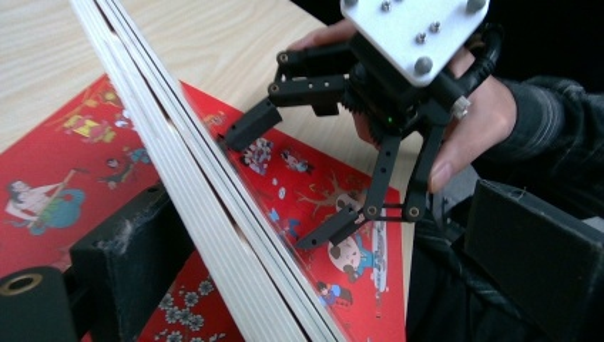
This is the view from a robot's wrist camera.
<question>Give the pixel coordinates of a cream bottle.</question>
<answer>I can't tell, because I don't see any cream bottle.</answer>
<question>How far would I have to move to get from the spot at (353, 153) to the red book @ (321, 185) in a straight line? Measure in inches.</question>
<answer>Approximately 3.0 inches.</answer>
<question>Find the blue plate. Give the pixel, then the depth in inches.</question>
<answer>I don't see a blue plate.</answer>
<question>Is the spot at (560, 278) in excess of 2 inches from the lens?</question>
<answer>Yes</answer>
